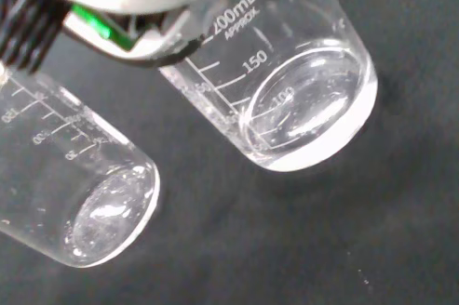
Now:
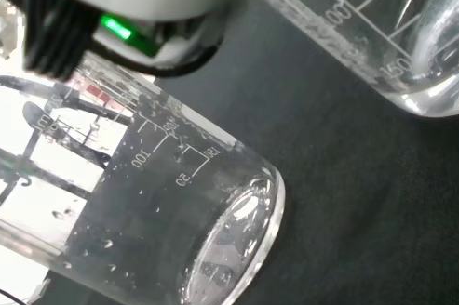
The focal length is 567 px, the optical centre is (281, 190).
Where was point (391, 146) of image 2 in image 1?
[239, 171]
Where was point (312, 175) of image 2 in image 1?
[181, 173]
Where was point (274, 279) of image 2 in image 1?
[154, 241]
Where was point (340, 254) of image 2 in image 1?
[204, 233]
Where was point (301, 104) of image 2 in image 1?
[167, 110]
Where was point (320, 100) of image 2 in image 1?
[185, 114]
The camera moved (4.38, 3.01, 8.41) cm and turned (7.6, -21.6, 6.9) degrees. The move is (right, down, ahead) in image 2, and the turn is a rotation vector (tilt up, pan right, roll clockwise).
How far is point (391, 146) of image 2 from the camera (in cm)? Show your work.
In image 1: (239, 171)
Lens distortion: small
Corrected for the turn = (239, 171) rotated by (-7.6, 21.6, -6.9) degrees = (461, 240)
Parallax in y = 240 - 146 = 94 px
Pixels from centre = 240 - 190 = 50 px
Depth = (focal length * move down - pixels from centre * move ahead) / parallax = (567 * 3.01 - 50 * 8.41) / 94 = (1706.67 - 420.5) / 94 = 1286.17 / 94 = 13.7 cm
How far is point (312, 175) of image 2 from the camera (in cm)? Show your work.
In image 1: (181, 173)
Lens distortion: small
Corrected for the turn = (181, 173) rotated by (-7.6, 21.6, -6.9) degrees = (401, 248)
Parallax in x = 401 - 312 = 89 px
Pixels from centre = 401 - 281 = 120 px
Depth = (focal length * move right - pixels from centre * move ahead) / parallax = (567 * 4.38 - 120 * 8.41) / 89 = (2483.46 - 1009.2) / 89 = 1474.26 / 89 = 16.6 cm
